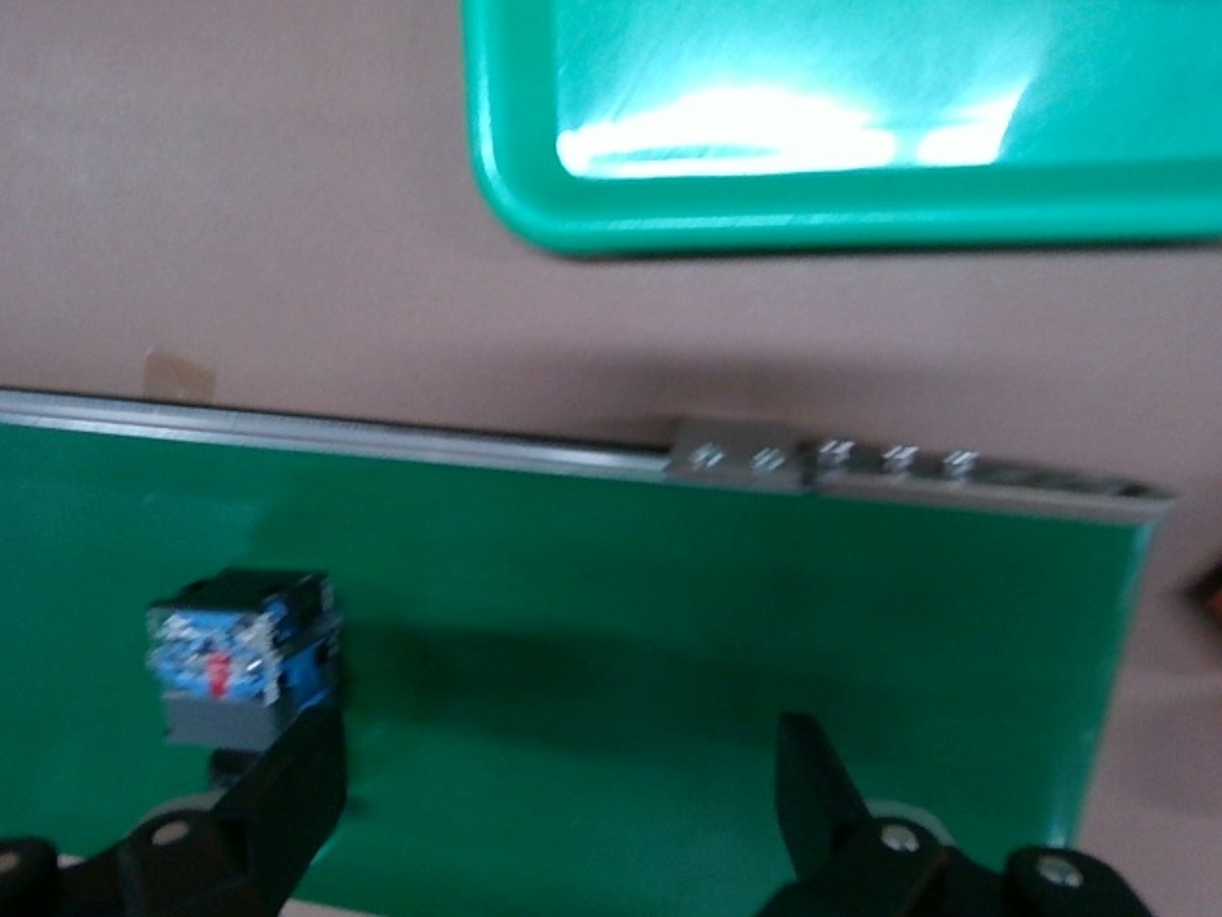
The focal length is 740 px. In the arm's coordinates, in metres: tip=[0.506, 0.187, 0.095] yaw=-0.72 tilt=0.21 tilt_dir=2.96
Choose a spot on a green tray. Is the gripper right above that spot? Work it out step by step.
Green tray: at (642, 125)
Spot straight below the gripper: (595, 661)
Offset right in the image ≈ 0.005 m
Offset up in the image ≈ 0.145 m
Image right, in the arm's axes = (cos(yaw), sin(yaw)) = (cos(-0.72), sin(-0.72)) = (0.752, -0.659)
Image up, in the arm's axes = (-sin(yaw), cos(yaw)) = (0.659, 0.752)
Move = offset right · image right + offset up · image up = 0.005 · (0.752, -0.659) + 0.145 · (0.659, 0.752) = (0.099, 0.106) m
Target = tip + move = (0.506, 0.187) + (0.099, 0.106) = (0.605, 0.293) m
Distance to move = √(0.099² + 0.106²) = 0.145 m
Lined up (within 0.02 m)? 0.145 ≥ 0.02, so no
